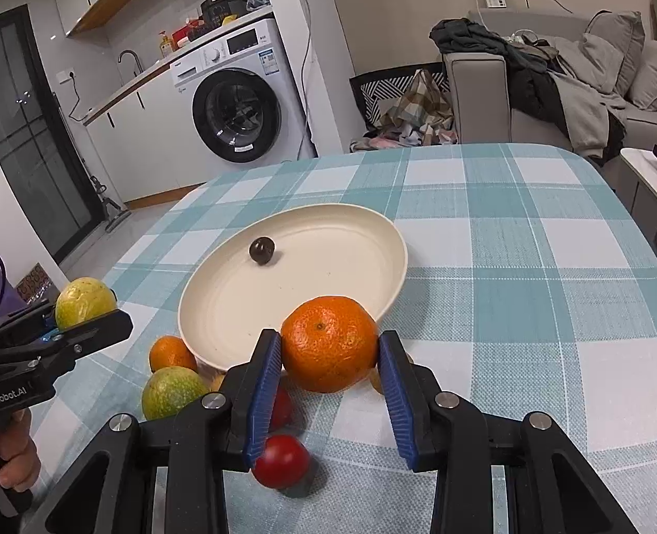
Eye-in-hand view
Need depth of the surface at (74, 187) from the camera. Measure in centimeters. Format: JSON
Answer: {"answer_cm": 184.2}
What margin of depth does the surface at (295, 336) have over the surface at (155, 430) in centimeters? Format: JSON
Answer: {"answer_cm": 4.9}
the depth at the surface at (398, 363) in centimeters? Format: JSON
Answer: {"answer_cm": 9.4}
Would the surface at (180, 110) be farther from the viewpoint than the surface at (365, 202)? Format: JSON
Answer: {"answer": true}
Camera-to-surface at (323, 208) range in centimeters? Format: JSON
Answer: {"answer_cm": 31.8}
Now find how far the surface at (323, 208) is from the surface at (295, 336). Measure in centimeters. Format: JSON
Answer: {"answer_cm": 21.9}
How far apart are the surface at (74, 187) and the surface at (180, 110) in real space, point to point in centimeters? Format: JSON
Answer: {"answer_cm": 124.7}
